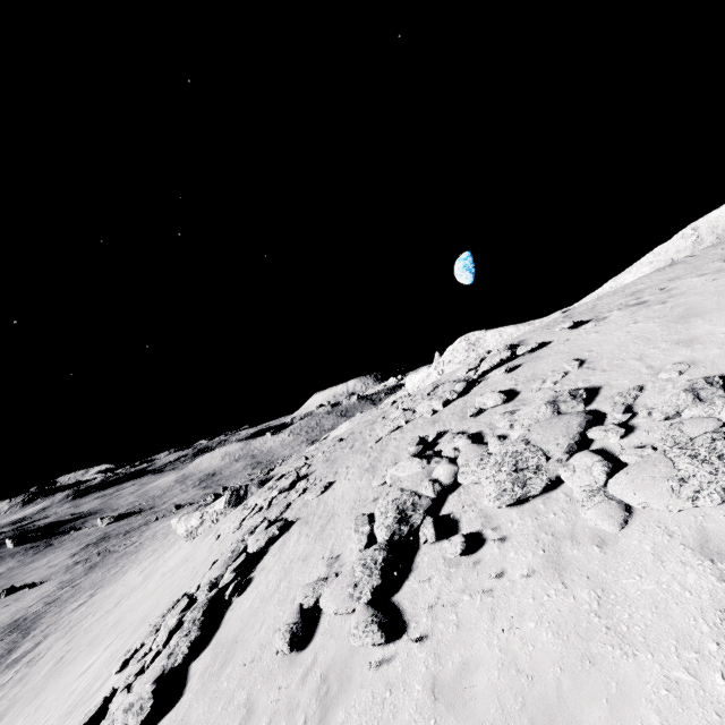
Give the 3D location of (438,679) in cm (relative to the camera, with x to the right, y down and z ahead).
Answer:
(119, 492, 563)

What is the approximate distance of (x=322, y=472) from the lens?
61.8ft

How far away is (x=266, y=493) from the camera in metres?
21.9

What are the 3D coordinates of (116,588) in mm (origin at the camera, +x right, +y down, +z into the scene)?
(-21899, 20086, 32219)

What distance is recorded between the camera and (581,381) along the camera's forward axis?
32.0 ft

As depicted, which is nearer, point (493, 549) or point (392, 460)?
point (493, 549)

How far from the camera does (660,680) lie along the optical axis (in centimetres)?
409

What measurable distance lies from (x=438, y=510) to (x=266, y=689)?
5150 mm

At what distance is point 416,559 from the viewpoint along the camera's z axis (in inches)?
321

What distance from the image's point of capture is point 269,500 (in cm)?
1973

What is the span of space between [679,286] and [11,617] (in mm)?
61056

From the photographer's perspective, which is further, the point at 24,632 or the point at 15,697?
the point at 24,632

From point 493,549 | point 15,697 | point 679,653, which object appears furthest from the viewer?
point 15,697

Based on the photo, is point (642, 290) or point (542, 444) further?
point (642, 290)

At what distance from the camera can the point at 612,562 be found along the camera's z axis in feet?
17.9

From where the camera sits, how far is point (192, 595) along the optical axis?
1450cm

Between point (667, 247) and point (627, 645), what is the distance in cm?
1908

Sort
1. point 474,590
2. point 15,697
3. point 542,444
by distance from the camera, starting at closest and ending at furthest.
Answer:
point 474,590 → point 542,444 → point 15,697

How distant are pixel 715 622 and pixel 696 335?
6.59m

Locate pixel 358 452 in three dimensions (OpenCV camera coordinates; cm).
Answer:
(-19, 439, 1766)

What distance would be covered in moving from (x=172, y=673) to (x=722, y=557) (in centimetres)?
1258

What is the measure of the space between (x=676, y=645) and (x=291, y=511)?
544 inches

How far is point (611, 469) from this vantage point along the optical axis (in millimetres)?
6586
